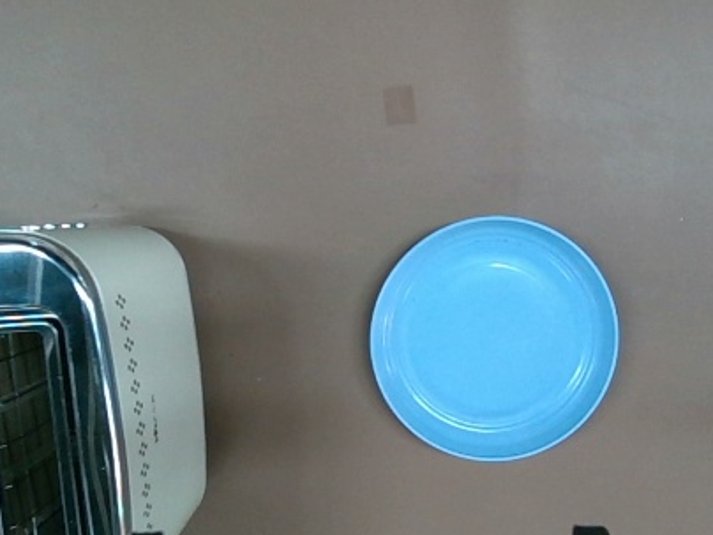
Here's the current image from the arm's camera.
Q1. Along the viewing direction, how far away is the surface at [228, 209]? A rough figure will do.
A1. 0.56 metres.

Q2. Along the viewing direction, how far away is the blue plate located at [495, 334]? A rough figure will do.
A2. 0.55 metres.

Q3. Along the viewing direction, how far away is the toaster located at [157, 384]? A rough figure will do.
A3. 0.46 metres.

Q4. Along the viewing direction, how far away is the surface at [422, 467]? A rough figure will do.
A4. 0.57 metres.

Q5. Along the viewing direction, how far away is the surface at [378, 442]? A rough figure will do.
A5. 0.57 metres.

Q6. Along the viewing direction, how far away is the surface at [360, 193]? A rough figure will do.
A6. 0.56 metres.

